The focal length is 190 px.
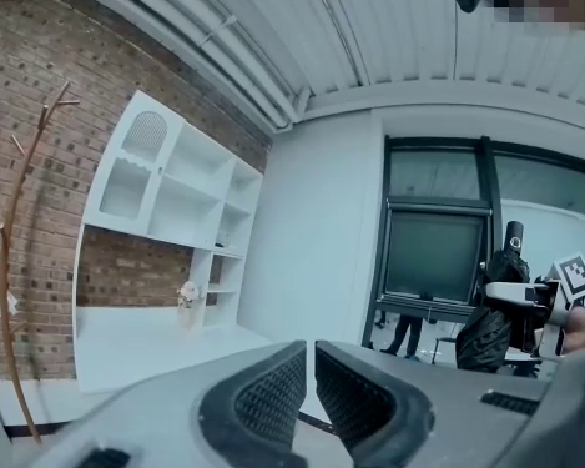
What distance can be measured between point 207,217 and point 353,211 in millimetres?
1028

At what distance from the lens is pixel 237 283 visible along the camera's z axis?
52.02 inches

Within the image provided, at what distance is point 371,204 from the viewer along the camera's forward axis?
130.2 cm

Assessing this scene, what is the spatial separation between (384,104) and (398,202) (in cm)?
88.6

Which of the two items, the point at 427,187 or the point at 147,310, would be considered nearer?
the point at 147,310

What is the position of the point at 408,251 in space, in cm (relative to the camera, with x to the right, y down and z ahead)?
(97.3, 13.6, 141.0)

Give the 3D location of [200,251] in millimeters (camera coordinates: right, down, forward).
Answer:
(-616, 110, 1198)

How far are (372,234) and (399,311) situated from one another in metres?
0.65

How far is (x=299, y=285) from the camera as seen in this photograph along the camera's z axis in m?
1.42

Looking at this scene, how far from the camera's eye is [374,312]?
4.713 feet

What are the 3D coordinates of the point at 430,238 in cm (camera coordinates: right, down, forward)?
(114.8, 2.5, 133.6)

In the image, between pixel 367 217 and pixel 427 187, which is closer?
pixel 367 217

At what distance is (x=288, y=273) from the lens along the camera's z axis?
1.49m

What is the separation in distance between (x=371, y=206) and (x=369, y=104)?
0.97m

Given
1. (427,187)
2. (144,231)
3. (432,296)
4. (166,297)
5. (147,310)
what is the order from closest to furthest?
(144,231) < (147,310) < (166,297) < (432,296) < (427,187)

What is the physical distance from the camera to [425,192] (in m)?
1.49

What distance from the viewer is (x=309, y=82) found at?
158.7 centimetres

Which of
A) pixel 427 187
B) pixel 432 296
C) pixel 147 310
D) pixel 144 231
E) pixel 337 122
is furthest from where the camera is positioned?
pixel 337 122

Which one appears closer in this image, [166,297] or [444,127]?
[166,297]

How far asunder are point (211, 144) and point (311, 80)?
122.5 cm

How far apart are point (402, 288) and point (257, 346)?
3.978 ft

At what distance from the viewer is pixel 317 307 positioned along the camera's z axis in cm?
130.4

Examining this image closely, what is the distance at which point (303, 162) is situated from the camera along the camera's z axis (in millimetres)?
1719
